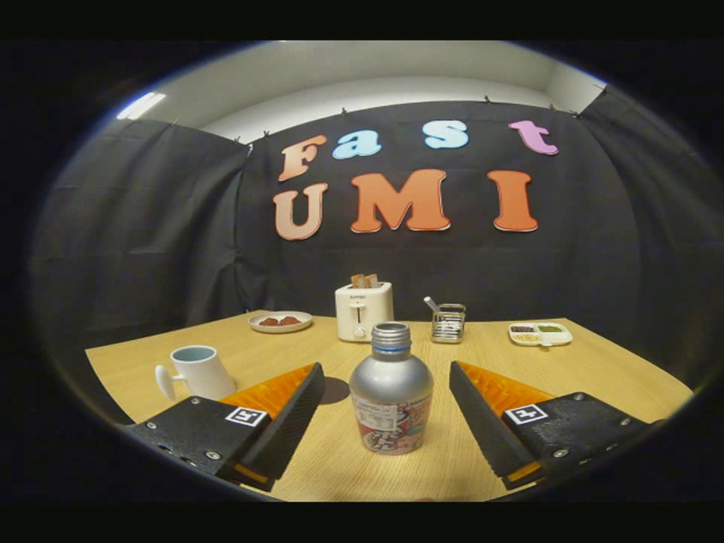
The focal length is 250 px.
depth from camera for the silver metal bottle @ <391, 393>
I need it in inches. 6.7 in
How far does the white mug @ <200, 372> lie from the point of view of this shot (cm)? 25.6 cm
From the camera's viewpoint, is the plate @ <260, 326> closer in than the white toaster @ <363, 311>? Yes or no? no
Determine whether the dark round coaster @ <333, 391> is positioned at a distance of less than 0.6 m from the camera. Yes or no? yes
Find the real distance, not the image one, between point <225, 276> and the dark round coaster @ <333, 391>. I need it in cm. 97.8 cm
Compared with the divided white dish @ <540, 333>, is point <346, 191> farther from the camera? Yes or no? yes
